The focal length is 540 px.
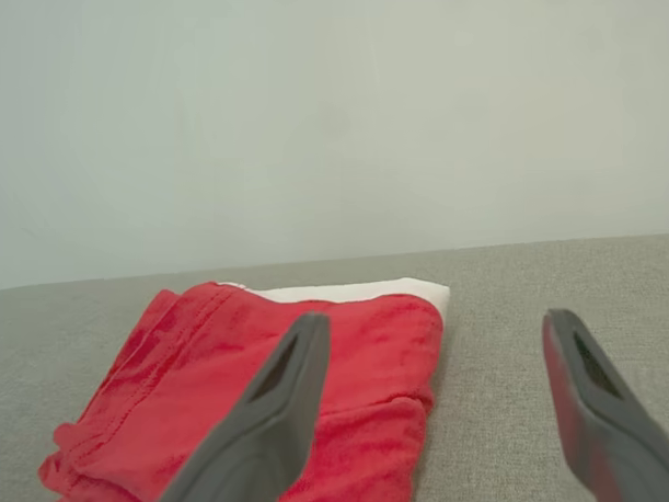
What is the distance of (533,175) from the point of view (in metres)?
0.583

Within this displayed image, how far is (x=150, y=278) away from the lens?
0.580 meters

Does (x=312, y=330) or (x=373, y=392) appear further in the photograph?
(x=373, y=392)

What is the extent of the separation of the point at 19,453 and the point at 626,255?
1.379 feet

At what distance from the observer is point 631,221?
1.841 ft

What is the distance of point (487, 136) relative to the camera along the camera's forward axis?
58.7cm

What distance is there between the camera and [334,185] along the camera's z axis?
67.3 cm

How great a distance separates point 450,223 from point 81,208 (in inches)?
19.61

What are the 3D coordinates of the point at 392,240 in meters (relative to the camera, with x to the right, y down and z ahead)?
(0.071, -0.013, 0.673)

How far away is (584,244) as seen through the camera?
1.376ft

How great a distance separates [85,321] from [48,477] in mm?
270

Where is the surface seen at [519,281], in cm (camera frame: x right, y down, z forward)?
(13.4, 2.1, 37.9)

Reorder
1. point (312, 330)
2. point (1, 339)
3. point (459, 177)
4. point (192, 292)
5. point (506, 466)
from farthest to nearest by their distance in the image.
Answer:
point (459, 177) > point (1, 339) > point (192, 292) > point (506, 466) > point (312, 330)

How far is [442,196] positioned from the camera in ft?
2.065

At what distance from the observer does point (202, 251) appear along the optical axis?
2.538 ft

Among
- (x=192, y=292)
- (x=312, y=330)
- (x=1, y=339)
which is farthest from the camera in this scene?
(x=1, y=339)

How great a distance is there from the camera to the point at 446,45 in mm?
571

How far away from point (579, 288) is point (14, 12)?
719mm

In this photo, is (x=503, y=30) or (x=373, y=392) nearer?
(x=373, y=392)

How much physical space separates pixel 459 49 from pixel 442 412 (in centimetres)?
42.5

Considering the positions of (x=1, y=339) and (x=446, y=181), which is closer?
(x=1, y=339)

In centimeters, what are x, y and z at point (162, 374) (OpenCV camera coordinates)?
(-8.5, 6.3, 29.0)

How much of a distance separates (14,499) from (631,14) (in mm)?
608
